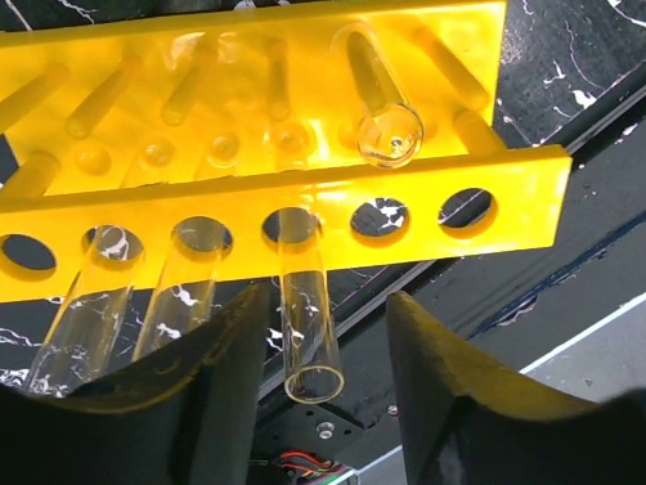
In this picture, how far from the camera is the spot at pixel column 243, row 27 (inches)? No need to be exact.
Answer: 8 in
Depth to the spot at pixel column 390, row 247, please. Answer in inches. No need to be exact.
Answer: 7 in
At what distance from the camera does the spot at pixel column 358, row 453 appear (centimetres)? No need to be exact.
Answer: 42 cm
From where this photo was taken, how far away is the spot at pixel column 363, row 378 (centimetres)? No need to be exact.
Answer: 37 cm
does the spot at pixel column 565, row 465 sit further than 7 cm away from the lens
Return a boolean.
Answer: False
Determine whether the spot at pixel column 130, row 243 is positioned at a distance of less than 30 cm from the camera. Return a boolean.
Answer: True
